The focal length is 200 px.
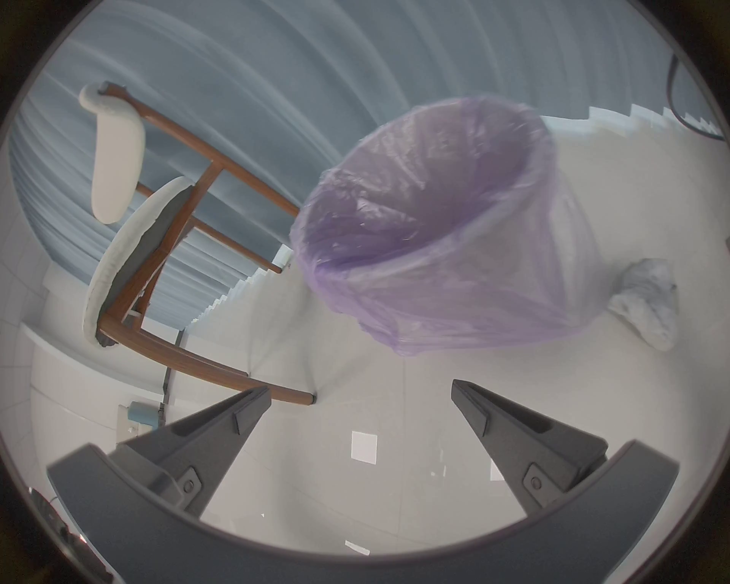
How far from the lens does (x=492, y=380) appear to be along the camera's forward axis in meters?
0.227

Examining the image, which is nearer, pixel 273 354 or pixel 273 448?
pixel 273 448

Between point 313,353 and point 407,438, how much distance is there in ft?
0.957

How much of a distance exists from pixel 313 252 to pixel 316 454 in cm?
41.0

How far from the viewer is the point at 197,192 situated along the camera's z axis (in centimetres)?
30.4

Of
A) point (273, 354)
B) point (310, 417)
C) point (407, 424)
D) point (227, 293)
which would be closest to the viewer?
point (407, 424)

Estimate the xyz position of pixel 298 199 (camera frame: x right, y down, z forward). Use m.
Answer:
(-0.188, -0.265, 0.516)

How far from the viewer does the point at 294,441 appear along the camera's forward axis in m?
0.377

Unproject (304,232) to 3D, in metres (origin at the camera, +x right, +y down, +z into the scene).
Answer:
(-0.059, -0.059, 0.185)

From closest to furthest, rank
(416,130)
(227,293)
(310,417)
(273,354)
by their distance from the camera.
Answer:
(416,130)
(310,417)
(273,354)
(227,293)

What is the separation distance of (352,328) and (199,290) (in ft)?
4.288

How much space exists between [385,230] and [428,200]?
0.063 m

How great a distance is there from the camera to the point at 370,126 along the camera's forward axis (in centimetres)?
40.4

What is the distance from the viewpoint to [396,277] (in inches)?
4.09

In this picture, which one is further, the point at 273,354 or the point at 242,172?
the point at 273,354

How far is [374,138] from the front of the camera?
204 mm

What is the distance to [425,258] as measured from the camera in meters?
0.092

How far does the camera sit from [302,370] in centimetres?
45.8

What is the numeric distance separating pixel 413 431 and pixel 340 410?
0.153 m

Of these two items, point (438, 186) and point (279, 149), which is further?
point (279, 149)

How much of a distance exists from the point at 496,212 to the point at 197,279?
1.397 metres

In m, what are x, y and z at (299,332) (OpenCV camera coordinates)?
(-0.180, 0.114, 0.529)

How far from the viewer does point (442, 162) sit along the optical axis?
0.184 metres
